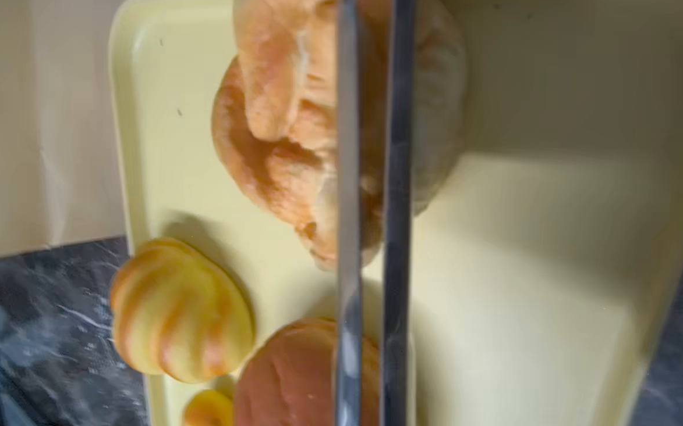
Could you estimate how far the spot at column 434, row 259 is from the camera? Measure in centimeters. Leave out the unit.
15.0
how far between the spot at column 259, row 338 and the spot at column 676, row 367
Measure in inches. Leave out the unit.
7.4
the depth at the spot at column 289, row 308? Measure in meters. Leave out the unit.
0.204
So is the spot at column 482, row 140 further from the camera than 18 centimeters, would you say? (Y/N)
N
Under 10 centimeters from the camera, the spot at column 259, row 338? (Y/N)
N
